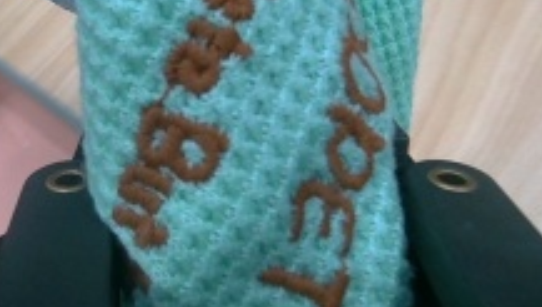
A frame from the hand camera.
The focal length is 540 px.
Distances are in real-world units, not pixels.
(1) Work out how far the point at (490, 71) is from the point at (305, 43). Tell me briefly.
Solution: Roughly 27.9 cm.
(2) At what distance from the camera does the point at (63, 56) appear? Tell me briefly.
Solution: Looks like 33.2 cm.
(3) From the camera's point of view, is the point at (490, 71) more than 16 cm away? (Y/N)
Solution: Y
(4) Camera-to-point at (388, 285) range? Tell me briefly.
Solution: About 7.3 cm.
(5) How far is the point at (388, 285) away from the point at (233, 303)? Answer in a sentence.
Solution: It comes to 2.0 cm.
